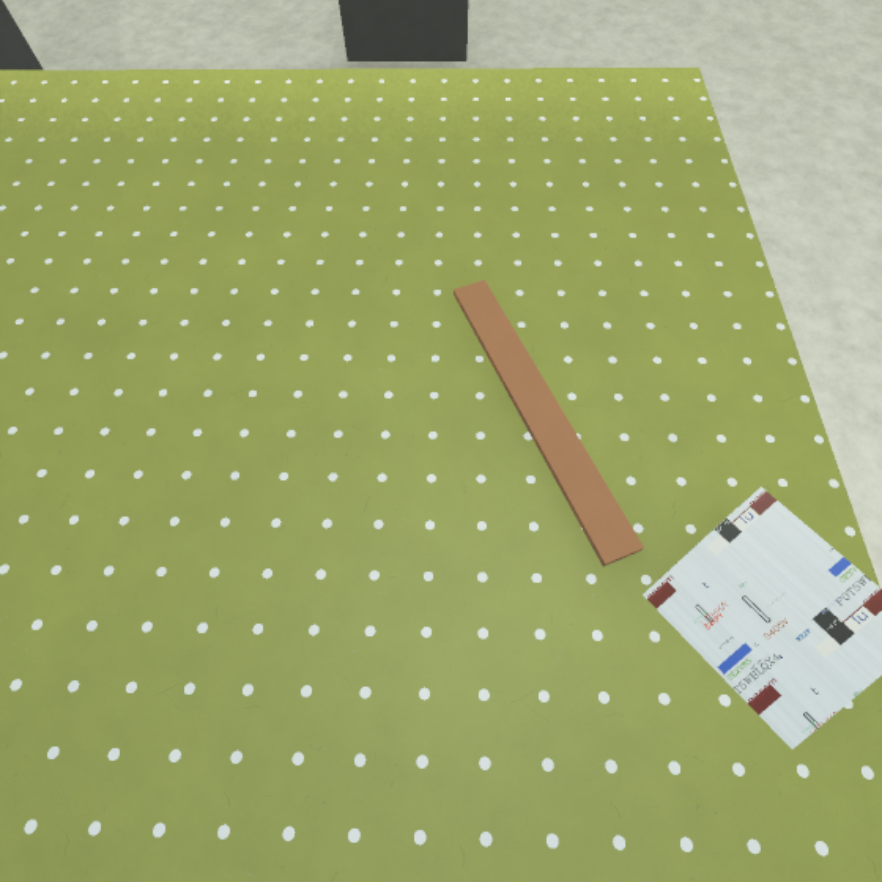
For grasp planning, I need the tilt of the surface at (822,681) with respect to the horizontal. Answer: 25 deg
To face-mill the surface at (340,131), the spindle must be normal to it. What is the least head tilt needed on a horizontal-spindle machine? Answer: 90 deg
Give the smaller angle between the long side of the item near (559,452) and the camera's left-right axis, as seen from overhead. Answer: 68 deg
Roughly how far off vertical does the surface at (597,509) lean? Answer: 90 deg
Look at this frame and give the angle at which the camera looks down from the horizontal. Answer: 61 deg
